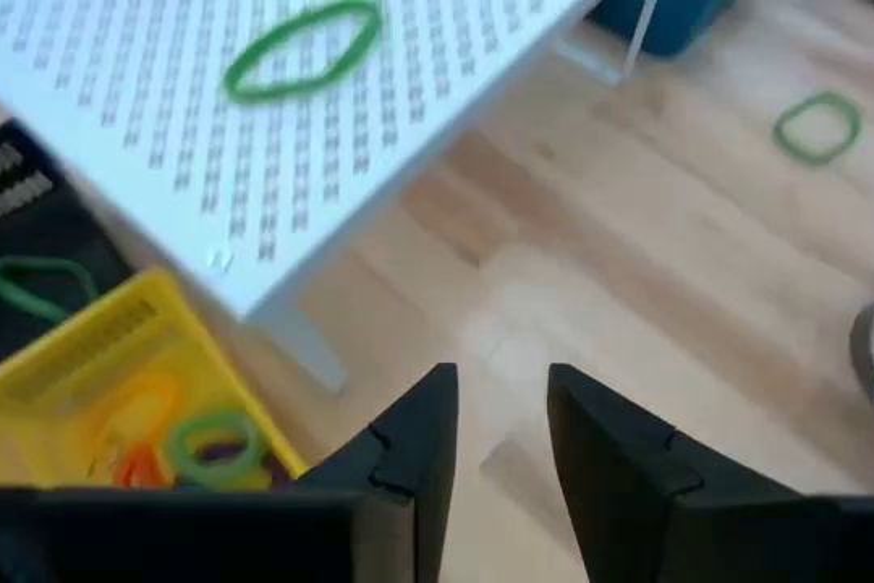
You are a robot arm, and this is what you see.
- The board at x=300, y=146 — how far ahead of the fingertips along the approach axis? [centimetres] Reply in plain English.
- To be level with the board at x=300, y=146, the gripper must still advance 11.6cm.
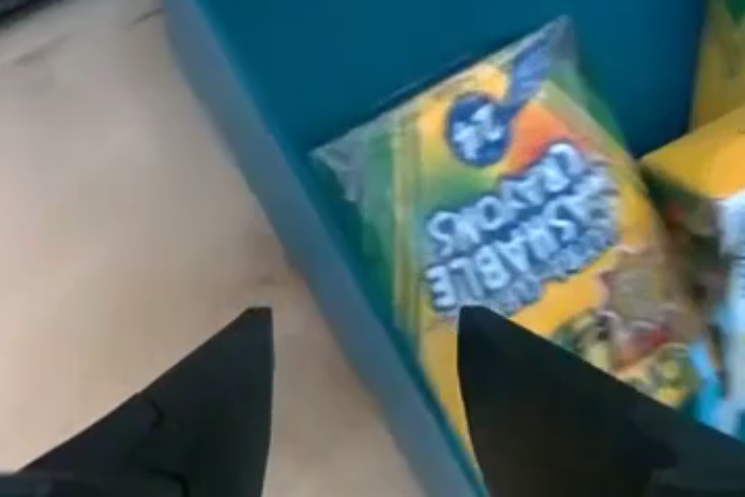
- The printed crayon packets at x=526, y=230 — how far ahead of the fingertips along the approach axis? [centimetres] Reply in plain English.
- To be level with the printed crayon packets at x=526, y=230, the gripper must still advance 4.0cm.
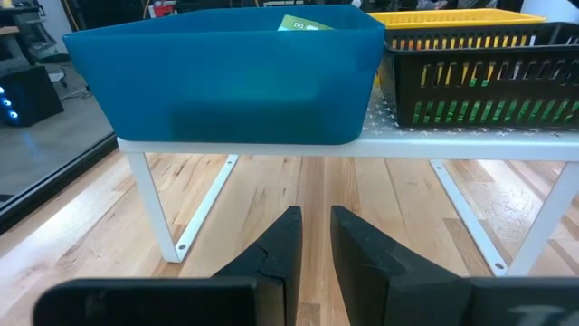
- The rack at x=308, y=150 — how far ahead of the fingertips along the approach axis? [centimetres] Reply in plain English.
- To be level with the rack at x=308, y=150, the gripper must still advance 8.8cm.
